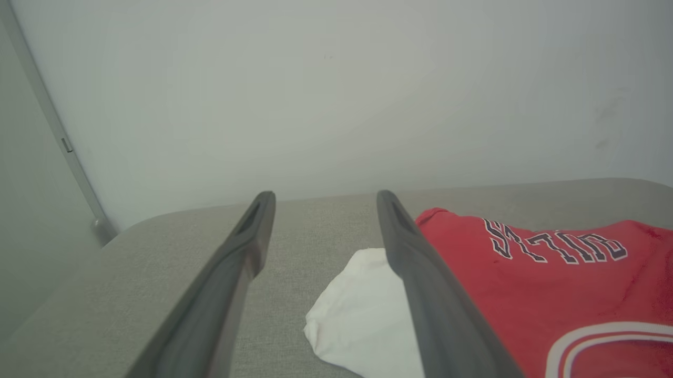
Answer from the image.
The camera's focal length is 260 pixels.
the garment located at (552,284) distance from lens ... 9.5 inches.
true distance the surface at (129,350) to the surface at (343,46) ... 23.3 inches.
camera range to the grey vertical strip ... 21.6 inches.
the surface at (297,335) → the surface at (51,242) length ... 26.7 inches.
